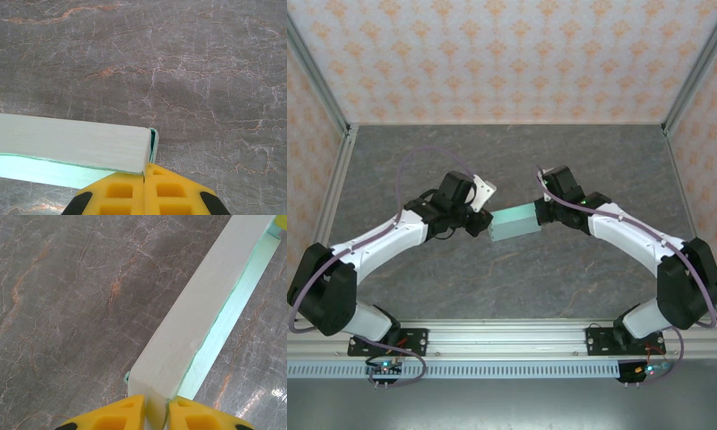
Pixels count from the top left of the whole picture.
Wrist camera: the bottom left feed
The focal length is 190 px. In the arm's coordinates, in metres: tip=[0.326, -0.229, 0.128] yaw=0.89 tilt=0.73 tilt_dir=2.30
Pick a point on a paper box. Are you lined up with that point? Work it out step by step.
Paper box: pixel (204, 302)
Going straight down, the gripper lands at: (155, 403)
Offset right in the picture: about 0.026 m
Offset up in the picture: about 0.051 m
Picture right, in the arm's axes = (cos(yaw), sin(yaw)) = (cos(0.89), sin(0.89)) = (0.629, 0.777)
Picture up, in the arm's axes = (-sin(yaw), cos(yaw)) = (-0.777, 0.629)
Move = offset right * picture right + offset up * picture up = 0.026 * (0.629, 0.777) + 0.051 * (-0.777, 0.629) = (-0.023, 0.052) m
Goal = tip + move = (0.326, -0.229) + (-0.023, 0.052) = (0.303, -0.177) m
Distance to move = sqrt((-0.023)^2 + 0.052^2) = 0.057 m
Lined up (within 0.02 m)? 0.057 >= 0.02, so no
